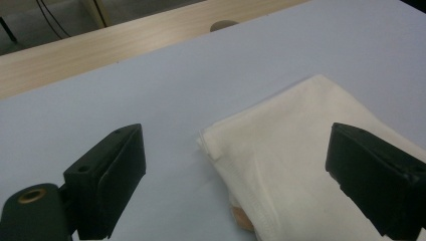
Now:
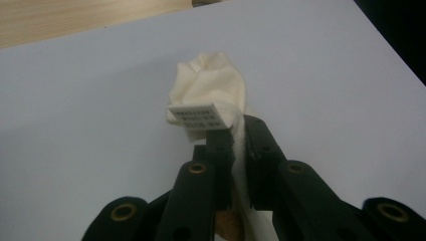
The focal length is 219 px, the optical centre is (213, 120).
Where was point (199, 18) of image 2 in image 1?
[218, 41]
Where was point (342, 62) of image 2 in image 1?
[407, 62]
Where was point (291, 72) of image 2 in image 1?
[342, 82]
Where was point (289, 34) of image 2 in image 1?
[328, 42]
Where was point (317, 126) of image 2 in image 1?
[402, 145]
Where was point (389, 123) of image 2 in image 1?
out of view
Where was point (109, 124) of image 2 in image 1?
hidden
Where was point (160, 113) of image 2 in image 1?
[178, 150]
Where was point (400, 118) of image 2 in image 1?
out of view
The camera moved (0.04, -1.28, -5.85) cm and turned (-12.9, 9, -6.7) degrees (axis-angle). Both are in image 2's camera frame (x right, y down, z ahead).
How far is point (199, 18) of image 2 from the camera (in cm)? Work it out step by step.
Same point in image 1: (218, 41)
Lens distortion: small
Without the rotation = (218, 41) rotated by (12.9, -9, 6.7) degrees = (195, -22)
Disparity in y = -22 - 18 = -40 px
Pixels from centre = -22 - 120 = -142 px
Depth = (focal length · move down - pixels from centre · move ahead) / disparity = (219 · (-1.28) - (-142) · (-5.85)) / (-40) = (-280.32 - 830.7) / (-40) = -1111.02 / (-40) = 27.8 cm
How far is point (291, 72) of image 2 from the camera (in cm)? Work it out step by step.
Same point in image 1: (342, 82)
Lens distortion: small
Without the rotation = (342, 82) rotated by (12.9, -9, 6.7) degrees = (311, 47)
Disparity in y = 47 - 72 = -25 px
Pixels from centre = 47 - 120 = -73 px
Depth = (focal length · move down - pixels from centre · move ahead) / disparity = (219 · (-1.28) - (-73) · (-5.85)) / (-25) = (-280.32 - 427.05) / (-25) = -707.37 / (-25) = 28.3 cm
